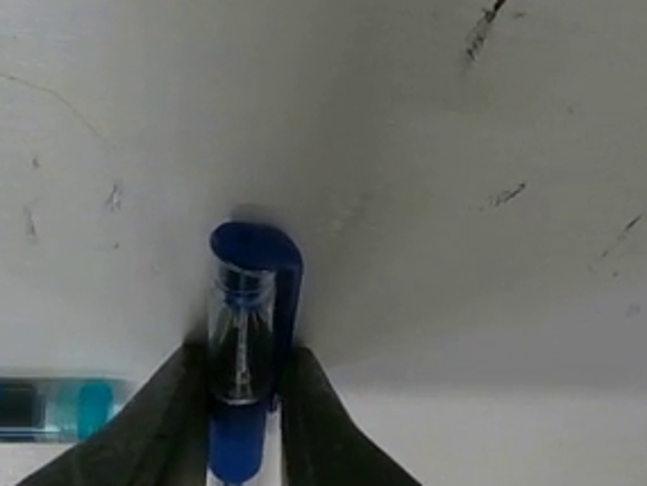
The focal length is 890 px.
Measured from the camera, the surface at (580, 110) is 4.3 in away.
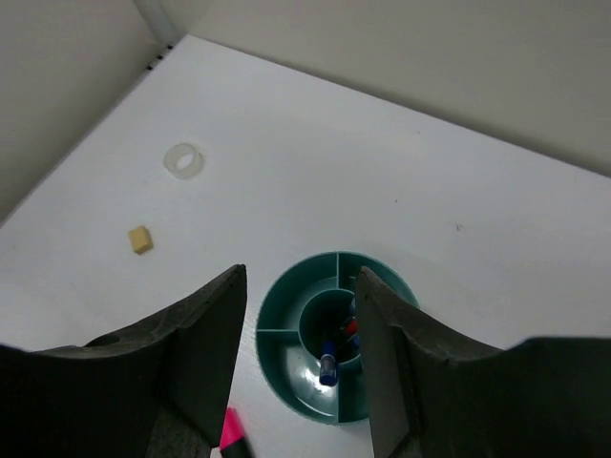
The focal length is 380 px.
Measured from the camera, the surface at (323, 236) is 18.6 in away.
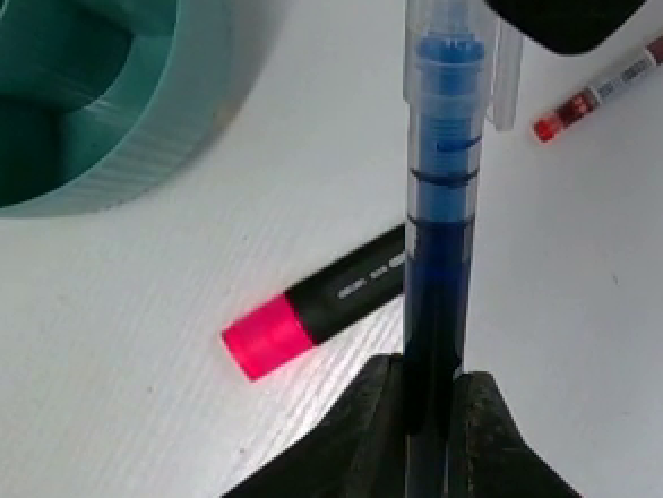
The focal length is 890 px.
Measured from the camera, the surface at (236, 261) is 15.6 in away.
